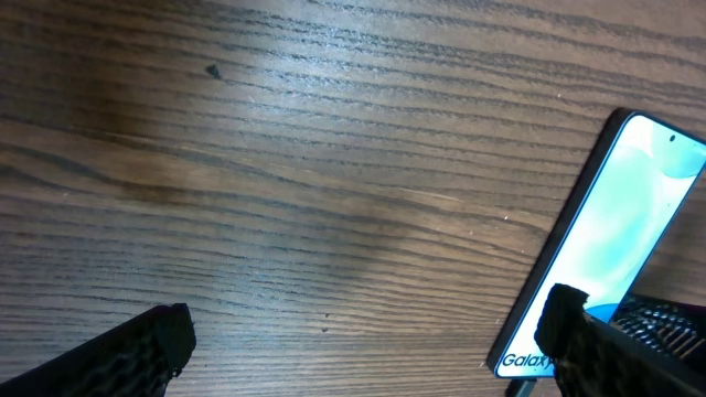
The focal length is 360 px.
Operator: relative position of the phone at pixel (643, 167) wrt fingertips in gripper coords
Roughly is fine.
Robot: From the current fingertip position, the phone at pixel (643, 167) is reached by moving 14 cm right, 1 cm up and 9 cm forward.
